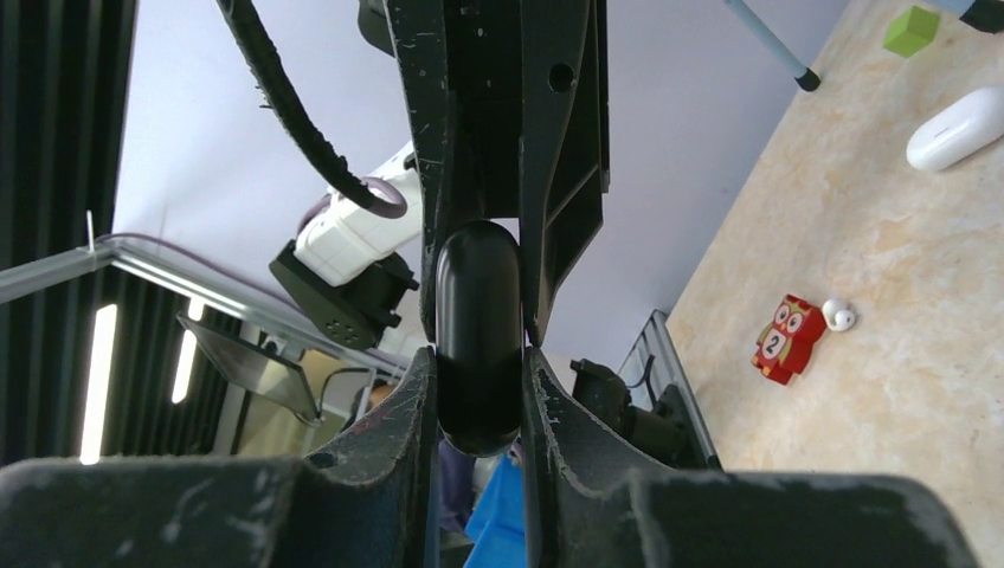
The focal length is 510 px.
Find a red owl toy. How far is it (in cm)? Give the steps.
Pixel: (789, 336)
Opposite edges: (768, 378), (807, 303)
Size in the image = √((807 − 768)² + (378 − 303)²) = 85 px
Physical size ≈ 7.0 cm
Distance = focal length × physical size ÷ size in the image = 510 × 7.0 ÷ 85 = 42.0 cm
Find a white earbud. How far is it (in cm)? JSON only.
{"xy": [838, 314], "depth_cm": 38.5}
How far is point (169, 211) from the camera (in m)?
0.885
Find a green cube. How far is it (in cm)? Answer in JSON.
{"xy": [911, 30], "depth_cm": 42.7}
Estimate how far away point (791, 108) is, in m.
0.639
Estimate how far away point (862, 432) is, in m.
0.335
